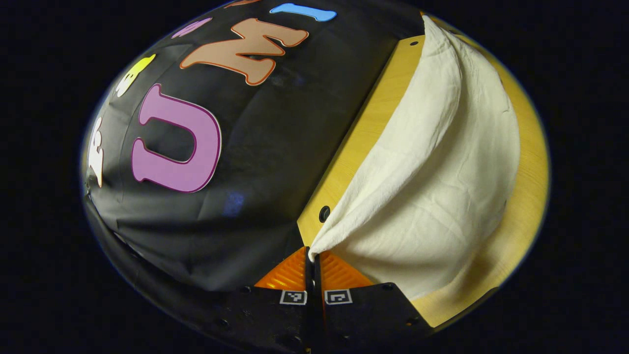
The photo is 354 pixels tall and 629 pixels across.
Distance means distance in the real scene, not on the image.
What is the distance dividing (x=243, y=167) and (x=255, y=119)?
15.0 cm

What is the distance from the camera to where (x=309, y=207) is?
52.7 centimetres

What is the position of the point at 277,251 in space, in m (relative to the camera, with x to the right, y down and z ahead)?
(-0.136, 0.304, 0.527)

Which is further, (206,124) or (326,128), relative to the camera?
(326,128)

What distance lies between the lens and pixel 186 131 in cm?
28.4

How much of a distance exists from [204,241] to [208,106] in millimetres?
459

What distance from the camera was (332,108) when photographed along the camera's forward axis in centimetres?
42.3

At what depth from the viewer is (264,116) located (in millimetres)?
365

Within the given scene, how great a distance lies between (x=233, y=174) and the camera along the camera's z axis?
0.389m

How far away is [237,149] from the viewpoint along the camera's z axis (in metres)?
0.370

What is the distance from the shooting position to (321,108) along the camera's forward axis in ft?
1.352

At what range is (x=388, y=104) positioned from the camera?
0.370 meters

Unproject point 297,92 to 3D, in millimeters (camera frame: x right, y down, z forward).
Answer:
(-47, -276, 368)

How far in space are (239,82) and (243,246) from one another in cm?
56.9

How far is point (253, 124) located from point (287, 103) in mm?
111

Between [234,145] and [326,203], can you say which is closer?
[234,145]

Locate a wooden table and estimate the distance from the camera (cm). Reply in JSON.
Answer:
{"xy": [363, 132], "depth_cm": 43.6}

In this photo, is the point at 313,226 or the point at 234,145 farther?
the point at 313,226
